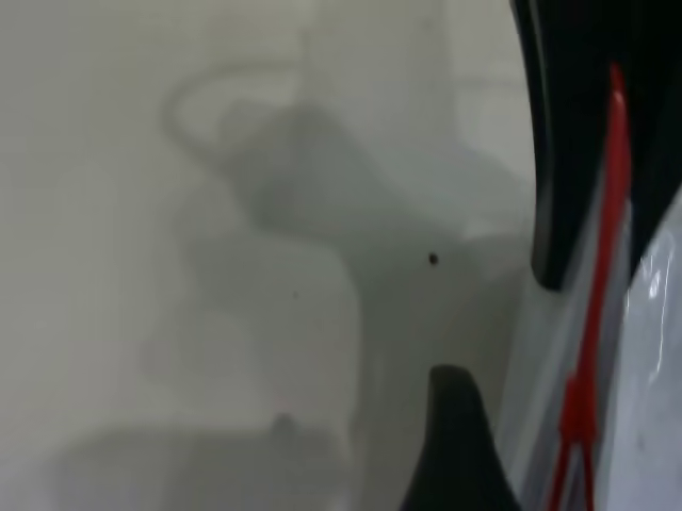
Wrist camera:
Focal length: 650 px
Question: How far does point 97,226 lie from the point of view of this shot?
1. 24.6 cm
2. 37.2 cm
Answer: 1.

Question: How far does point 413,409 sit from point 221,376?
1. 1.5 cm
2. 2.5 cm
3. 7.5 cm
4. 4.4 cm
Answer: 3.

Question: Of the two, point 263,426 and point 469,229, which one is farther back?
1. point 263,426
2. point 469,229
Answer: 2.

Question: Checking: how far is point 97,226 from point 113,198 in cm?
Answer: 1.3 cm

Question: What's the distance from my viewpoint to point 413,409?
1. 12.3 cm
2. 25.5 cm
Answer: 2.

Question: Point 447,306 from point 469,229, distance?
1. 3.7 cm
2. 7.2 cm
3. 1.9 cm
Answer: 1.

